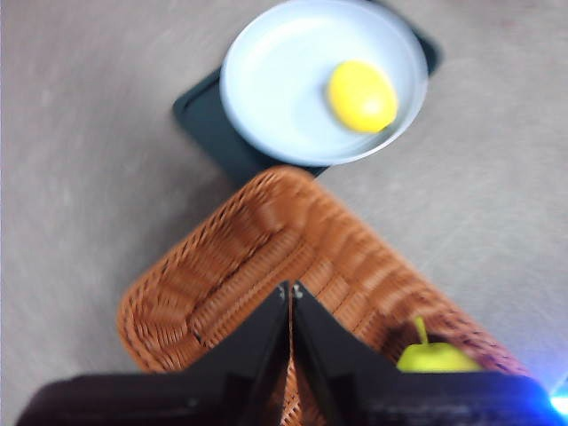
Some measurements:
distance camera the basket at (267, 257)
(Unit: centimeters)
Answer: 37.5
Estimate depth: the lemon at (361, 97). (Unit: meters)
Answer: 0.373
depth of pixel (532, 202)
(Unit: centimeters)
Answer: 39.2
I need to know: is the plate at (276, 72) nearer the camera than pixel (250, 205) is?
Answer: No.
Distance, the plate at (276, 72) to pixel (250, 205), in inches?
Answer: 7.0
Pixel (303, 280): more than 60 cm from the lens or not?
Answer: No.
